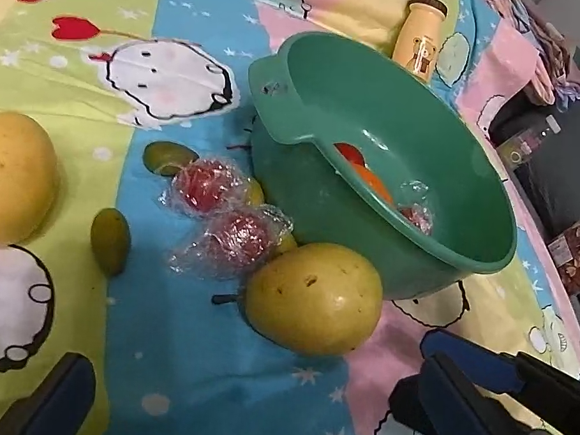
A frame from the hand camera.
Looking at the small green fruit at x=110, y=239 and the large yellow-green pear, which would measure shorter in length if you took a ruler to it?

The small green fruit

If the robot picked up the lemon, would it need to carry it left or right to reach the large yellow-green pear?

Right

In terms of the image's left and right, which way does the small green fruit at x=110, y=239 go to reach the large yellow-green pear?

Right

